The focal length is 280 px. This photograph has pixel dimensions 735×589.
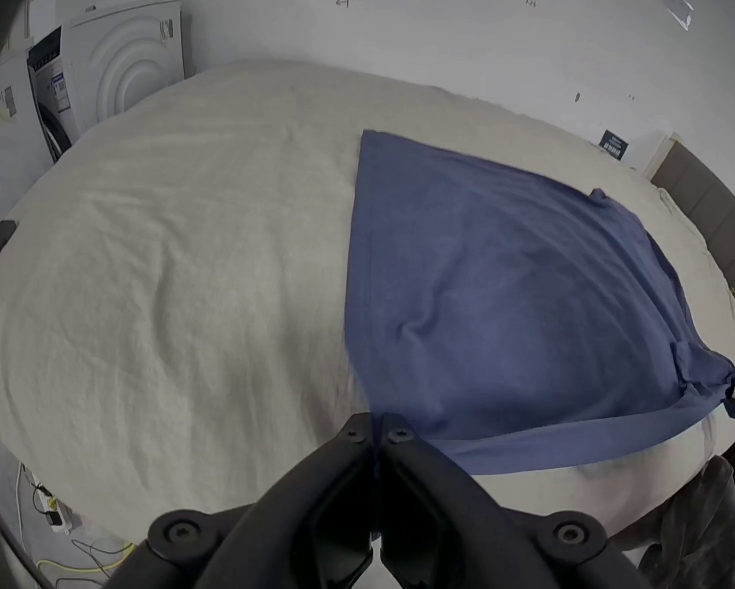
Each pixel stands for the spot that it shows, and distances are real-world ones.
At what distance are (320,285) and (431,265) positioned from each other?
10.5 centimetres

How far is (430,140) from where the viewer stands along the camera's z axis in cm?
43.9

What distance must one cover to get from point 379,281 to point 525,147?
1.881 ft

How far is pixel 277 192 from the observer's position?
29.3 centimetres

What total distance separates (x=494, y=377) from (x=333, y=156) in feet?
1.076

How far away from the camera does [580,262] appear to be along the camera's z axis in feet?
1.011

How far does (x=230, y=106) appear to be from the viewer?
437 mm

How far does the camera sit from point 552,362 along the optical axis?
0.224 meters

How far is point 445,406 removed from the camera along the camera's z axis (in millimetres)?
194

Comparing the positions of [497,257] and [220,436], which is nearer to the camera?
[220,436]

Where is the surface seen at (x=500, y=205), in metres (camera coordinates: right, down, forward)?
(0.179, -0.121, 0.344)

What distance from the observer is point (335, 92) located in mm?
547

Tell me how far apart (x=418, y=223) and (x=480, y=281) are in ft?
0.295

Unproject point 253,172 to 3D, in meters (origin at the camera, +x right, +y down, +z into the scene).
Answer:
(-0.141, -0.150, 0.311)

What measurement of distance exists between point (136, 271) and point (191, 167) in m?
0.178

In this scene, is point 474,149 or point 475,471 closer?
point 475,471

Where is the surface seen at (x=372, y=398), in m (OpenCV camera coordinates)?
(0.003, 0.072, 0.189)

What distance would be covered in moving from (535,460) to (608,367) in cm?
14.3

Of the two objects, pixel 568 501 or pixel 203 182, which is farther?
pixel 203 182

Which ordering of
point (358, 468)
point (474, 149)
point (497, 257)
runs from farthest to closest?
1. point (474, 149)
2. point (497, 257)
3. point (358, 468)

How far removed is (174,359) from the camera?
174 millimetres

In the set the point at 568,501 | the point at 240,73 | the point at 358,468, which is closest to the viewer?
the point at 358,468

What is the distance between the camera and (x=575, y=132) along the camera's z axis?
0.892 m
